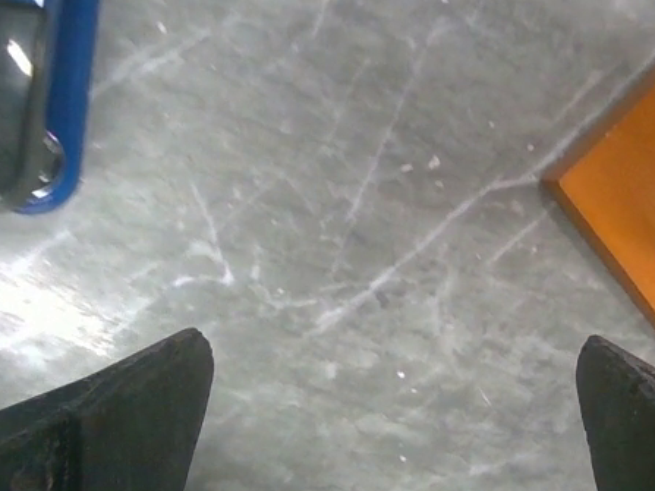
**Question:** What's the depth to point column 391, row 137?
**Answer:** approximately 11.2 inches

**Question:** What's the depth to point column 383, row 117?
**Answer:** approximately 11.1 inches

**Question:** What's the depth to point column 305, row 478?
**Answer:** approximately 12.0 inches

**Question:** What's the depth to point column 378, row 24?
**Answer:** approximately 10.9 inches

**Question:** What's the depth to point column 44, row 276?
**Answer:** approximately 10.7 inches

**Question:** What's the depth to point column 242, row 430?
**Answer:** approximately 11.6 inches

